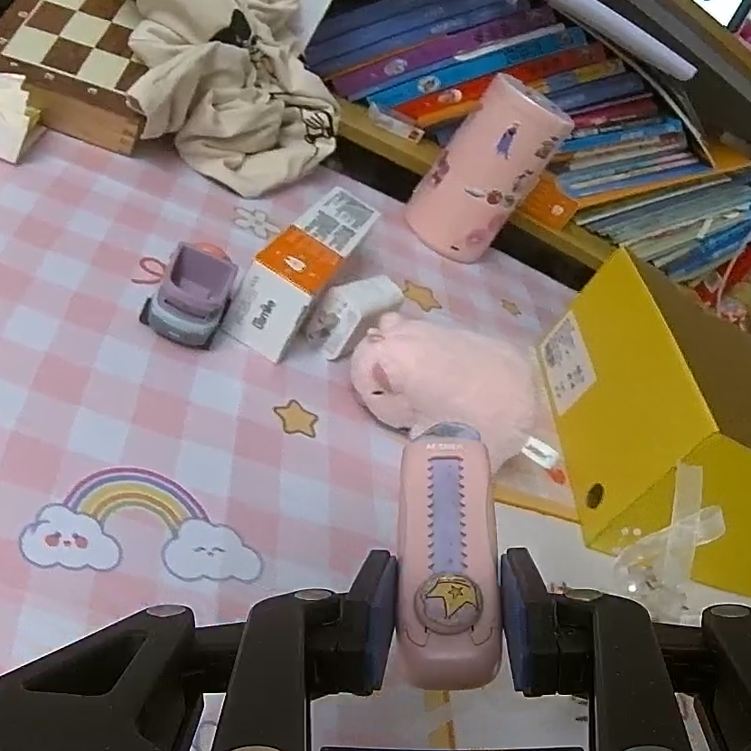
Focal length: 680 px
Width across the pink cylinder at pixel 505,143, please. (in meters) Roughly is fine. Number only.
0.08
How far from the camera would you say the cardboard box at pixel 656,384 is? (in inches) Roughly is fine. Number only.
17
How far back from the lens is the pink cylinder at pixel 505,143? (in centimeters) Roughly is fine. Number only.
54
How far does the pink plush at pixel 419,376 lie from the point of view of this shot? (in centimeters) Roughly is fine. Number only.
36
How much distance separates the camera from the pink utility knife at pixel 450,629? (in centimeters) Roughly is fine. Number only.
12
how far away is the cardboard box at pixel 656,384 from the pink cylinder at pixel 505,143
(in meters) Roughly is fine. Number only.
0.25
